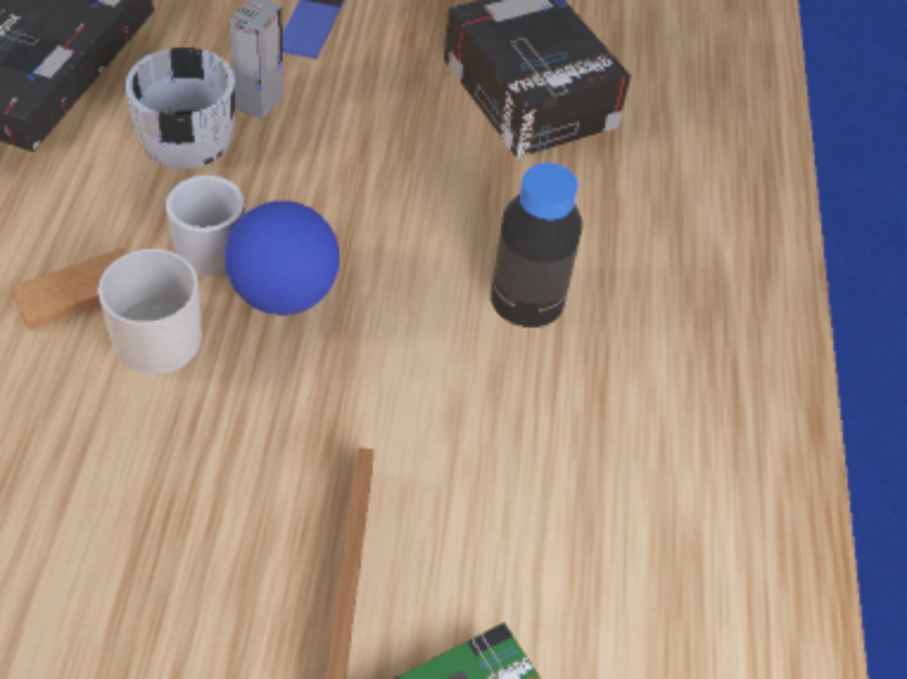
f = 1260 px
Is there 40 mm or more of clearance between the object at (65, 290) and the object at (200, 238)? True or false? False
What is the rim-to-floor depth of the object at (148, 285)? Roughly 41 mm
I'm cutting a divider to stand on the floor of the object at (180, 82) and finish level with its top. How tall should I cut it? Roughly 47 mm
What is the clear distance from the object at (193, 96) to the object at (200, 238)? Roughly 45 mm
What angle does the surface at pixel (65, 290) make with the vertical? Roughly 89°
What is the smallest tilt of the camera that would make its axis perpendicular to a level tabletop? Roughly 38°
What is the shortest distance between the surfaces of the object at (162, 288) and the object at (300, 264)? Roughly 20 mm
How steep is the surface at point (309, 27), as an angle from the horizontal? Roughly 0°
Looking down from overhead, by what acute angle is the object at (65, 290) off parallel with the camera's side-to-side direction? Roughly 30°
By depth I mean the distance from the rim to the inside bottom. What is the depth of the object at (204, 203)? Roughly 38 mm
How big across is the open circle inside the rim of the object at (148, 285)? Roughly 51 mm
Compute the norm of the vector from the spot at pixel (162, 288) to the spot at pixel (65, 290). Roughly 59 mm
